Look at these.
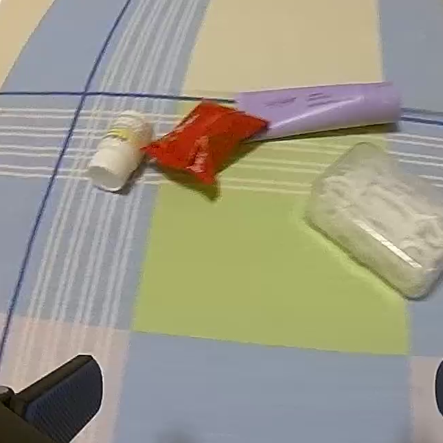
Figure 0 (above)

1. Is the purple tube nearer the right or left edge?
Right
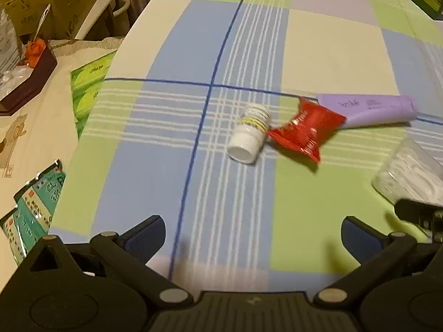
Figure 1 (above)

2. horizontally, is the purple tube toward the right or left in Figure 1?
Right
